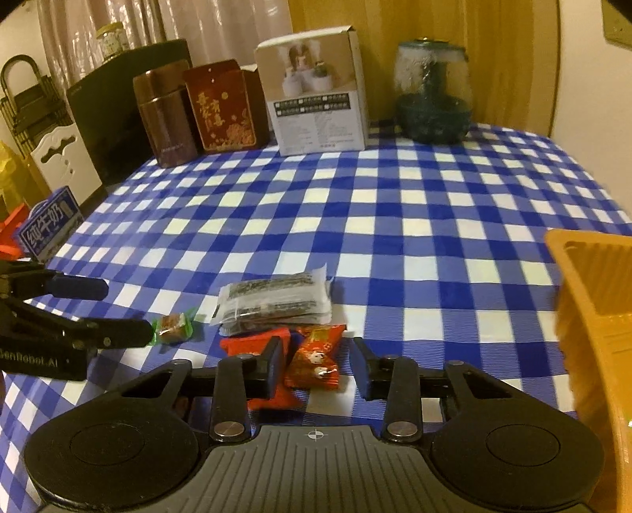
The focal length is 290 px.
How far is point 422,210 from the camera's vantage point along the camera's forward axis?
28.1 cm

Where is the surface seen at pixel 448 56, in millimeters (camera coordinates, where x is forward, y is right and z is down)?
(293, 184, -295)

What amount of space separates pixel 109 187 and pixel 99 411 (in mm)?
1009

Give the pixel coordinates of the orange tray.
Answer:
(593,316)

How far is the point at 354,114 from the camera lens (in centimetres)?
36.3

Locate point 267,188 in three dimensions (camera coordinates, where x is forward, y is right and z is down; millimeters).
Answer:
(361, -59, -107)

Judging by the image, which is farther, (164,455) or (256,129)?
(256,129)

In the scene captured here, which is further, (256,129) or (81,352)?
(256,129)

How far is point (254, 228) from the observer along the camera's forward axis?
302 mm

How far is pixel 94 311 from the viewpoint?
0.244 meters

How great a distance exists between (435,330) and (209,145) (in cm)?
46.8

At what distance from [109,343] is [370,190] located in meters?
0.290

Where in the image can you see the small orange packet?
[315,357]

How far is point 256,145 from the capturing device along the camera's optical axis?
46.0cm

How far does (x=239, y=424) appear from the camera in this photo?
5.8 cm

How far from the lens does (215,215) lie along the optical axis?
333 mm

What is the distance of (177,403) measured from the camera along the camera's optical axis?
65 millimetres

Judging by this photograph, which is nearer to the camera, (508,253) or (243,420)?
(243,420)

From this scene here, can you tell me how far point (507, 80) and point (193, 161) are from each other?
1.970ft
